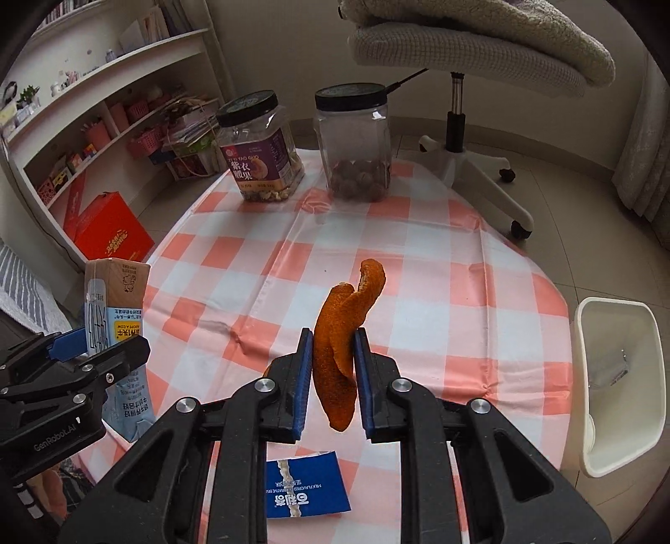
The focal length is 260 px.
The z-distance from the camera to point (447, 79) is 78 cm.
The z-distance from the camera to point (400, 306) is 26 cm.
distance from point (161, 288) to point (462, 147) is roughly 78 cm
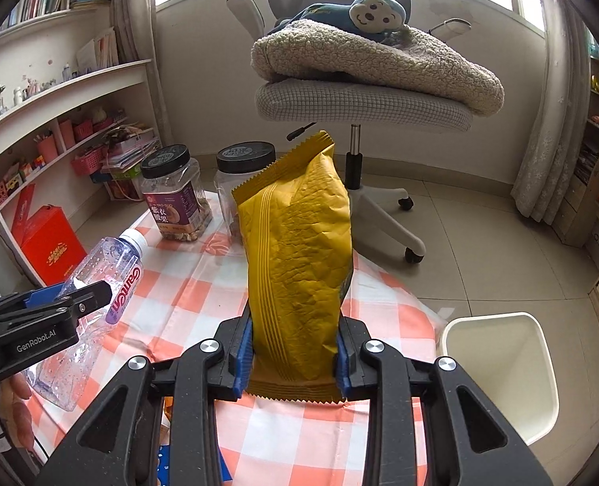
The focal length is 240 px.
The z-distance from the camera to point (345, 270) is 9 cm.
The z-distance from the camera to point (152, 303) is 33 cm.
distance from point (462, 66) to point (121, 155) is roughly 134 cm
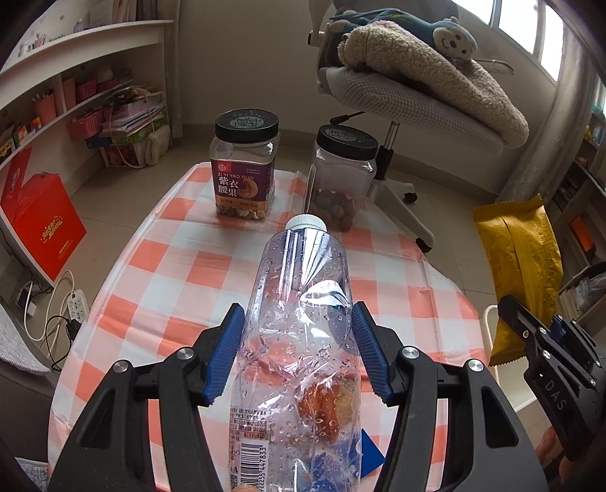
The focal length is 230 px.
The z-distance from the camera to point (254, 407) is 8 cm.
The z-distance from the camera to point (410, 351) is 7 cm.
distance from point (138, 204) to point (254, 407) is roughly 98 cm
